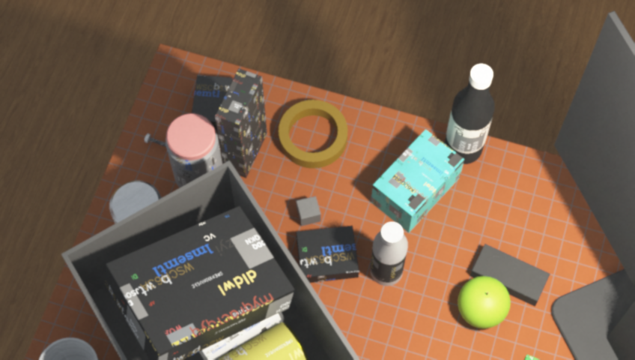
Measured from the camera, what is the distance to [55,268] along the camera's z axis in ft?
8.740

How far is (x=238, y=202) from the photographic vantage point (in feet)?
5.691

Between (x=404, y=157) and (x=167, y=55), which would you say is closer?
(x=404, y=157)

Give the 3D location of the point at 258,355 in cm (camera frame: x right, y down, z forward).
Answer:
(-7.8, 23.2, 158.4)

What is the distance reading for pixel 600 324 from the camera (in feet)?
5.659

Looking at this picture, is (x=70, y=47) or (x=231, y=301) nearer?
(x=231, y=301)

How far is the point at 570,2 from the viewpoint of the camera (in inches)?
115.87

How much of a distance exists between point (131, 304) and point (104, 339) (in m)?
0.224

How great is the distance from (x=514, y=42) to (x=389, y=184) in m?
1.252

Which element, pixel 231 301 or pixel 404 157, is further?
pixel 404 157

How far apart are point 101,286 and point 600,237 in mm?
742

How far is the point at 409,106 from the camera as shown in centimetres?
282.8

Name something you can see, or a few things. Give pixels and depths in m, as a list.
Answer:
- bottle [389, 254]: 1.653 m

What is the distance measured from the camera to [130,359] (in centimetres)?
171.2

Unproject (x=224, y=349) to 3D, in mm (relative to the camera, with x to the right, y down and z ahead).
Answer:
(-126, 228, 1617)

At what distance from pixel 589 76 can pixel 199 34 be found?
5.114 ft

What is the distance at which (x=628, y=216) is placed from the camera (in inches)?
60.87

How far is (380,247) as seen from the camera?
1653 millimetres
